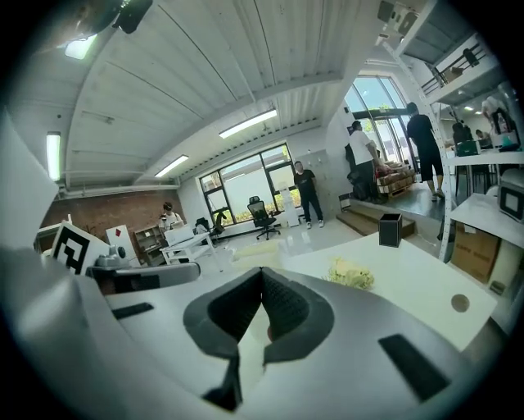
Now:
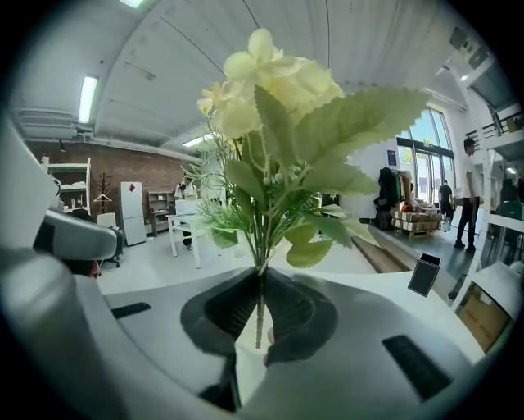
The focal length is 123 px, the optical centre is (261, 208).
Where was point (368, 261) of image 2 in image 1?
[357, 232]
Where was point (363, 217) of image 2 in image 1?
[342, 194]
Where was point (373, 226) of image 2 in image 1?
[354, 199]
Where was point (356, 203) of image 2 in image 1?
[331, 184]
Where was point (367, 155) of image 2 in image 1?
[329, 138]
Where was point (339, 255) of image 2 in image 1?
[329, 235]
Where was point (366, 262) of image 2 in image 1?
[356, 233]
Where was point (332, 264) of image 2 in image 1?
[326, 245]
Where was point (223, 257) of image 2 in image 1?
[225, 272]
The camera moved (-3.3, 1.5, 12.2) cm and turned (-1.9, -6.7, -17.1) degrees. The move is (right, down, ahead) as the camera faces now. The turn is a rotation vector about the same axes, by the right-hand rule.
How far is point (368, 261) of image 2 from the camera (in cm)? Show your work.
In image 1: (357, 232)
Lens distortion: too large to triangulate
Depth by eye ≈ 154.4 cm
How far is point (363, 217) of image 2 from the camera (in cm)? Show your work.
In image 1: (342, 194)
Lens distortion: too large to triangulate
Depth by eye ≈ 279.3 cm
